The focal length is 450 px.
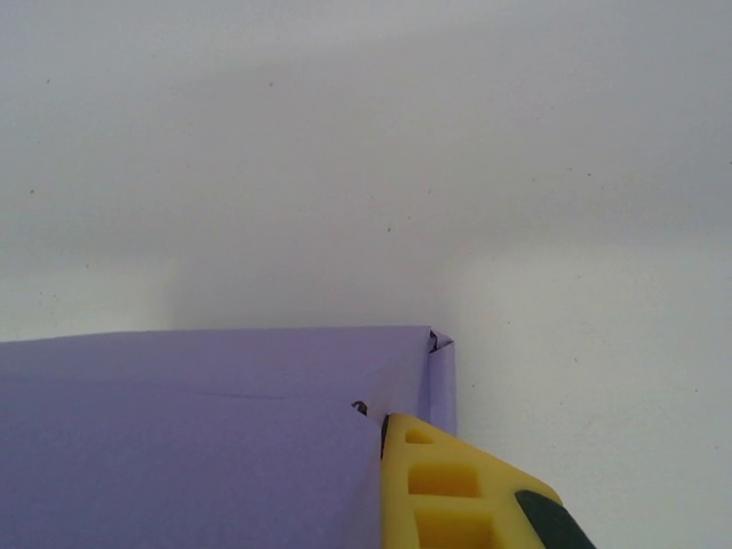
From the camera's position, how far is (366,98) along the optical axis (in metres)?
0.237

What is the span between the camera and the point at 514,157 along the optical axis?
0.217 meters

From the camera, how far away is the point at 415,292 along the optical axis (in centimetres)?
21.7

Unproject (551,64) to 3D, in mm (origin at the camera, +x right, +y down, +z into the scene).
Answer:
(91, -104, 220)

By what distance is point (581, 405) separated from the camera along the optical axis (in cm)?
19.5

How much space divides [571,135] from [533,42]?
5.3cm

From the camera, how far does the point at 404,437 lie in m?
0.082

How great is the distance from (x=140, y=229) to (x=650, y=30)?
0.931ft

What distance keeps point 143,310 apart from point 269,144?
114 mm

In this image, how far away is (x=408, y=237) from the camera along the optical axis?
0.221m

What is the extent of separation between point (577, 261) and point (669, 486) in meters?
0.100

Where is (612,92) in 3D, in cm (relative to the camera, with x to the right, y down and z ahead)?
(11.7, -8.7, 21.3)

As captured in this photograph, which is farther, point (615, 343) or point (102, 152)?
point (102, 152)

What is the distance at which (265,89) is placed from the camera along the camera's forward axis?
250mm

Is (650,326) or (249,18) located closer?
(650,326)

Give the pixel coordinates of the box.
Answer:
[193,446]

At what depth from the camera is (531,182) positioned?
214 mm

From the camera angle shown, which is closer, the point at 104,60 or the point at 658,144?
the point at 658,144
